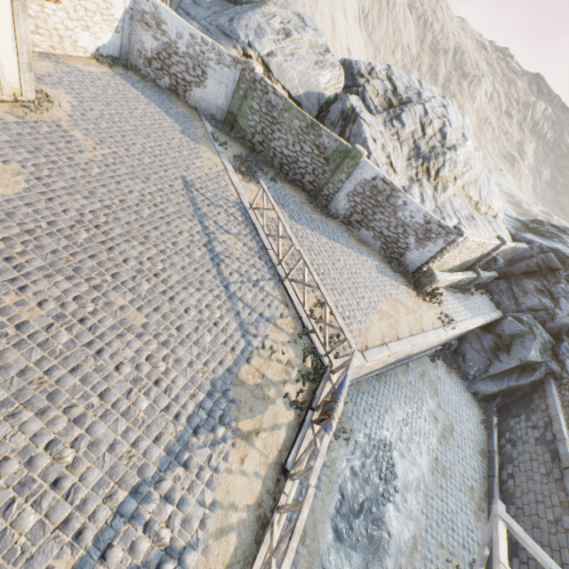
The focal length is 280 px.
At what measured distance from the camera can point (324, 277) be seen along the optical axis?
36.1 ft

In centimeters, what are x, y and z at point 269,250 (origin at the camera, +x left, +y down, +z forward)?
(53, -124, 1030)

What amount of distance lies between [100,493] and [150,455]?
2.69 feet

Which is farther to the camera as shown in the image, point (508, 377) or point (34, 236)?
point (508, 377)

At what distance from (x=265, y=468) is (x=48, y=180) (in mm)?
8978

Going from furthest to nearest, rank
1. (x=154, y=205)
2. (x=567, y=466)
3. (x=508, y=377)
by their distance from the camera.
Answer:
(x=508, y=377)
(x=567, y=466)
(x=154, y=205)

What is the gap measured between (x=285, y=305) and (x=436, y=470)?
10230mm

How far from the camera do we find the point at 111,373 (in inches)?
217

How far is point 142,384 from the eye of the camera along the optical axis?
5668mm

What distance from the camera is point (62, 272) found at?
6254 millimetres

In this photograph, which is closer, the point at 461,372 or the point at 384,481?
the point at 384,481

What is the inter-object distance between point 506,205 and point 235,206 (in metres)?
85.9

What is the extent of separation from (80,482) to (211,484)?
2075 mm

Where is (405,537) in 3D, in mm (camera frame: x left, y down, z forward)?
(-4156, 8661, 9742)

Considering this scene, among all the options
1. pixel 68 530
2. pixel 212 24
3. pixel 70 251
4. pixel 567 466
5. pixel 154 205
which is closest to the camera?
pixel 68 530

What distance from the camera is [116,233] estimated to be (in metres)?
7.57

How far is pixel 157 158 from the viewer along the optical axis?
34.4 feet

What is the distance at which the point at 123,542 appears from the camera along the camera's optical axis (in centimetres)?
424

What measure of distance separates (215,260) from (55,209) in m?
4.12

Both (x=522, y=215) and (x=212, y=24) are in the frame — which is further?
(x=522, y=215)

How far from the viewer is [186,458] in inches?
207

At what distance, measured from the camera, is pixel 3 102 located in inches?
331

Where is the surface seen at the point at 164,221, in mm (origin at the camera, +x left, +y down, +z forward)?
(3679, -1914, 8688)
